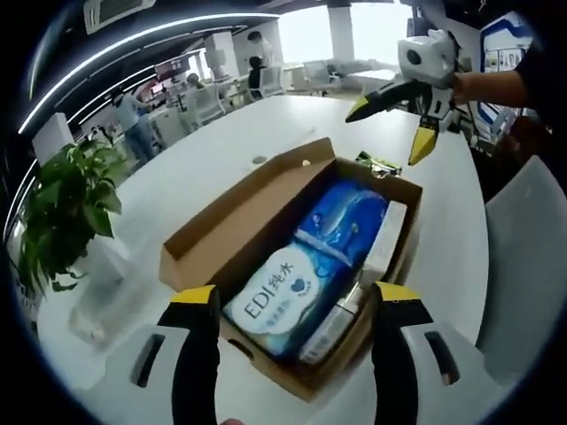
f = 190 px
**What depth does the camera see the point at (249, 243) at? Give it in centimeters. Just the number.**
20.8

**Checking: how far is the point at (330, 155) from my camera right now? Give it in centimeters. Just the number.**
31.0

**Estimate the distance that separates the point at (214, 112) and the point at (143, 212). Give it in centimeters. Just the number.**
262.7

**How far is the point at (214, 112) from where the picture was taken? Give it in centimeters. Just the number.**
247.1

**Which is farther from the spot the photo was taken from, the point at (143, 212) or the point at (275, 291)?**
point at (143, 212)

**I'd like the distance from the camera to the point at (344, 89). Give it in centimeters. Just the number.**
350.4

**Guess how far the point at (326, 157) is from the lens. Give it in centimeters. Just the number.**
31.8

